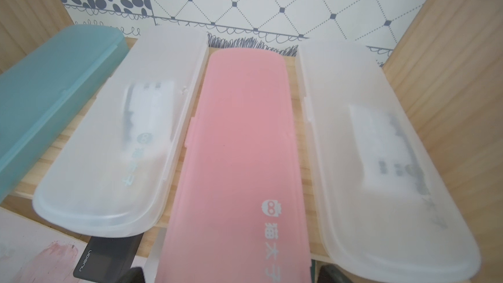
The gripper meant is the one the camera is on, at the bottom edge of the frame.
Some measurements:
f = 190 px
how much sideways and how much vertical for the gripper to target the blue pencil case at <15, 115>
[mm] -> Move the gripper 161 mm to the left and 54 mm up.
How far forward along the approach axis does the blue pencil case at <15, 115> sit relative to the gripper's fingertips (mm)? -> That'd be 81 mm.
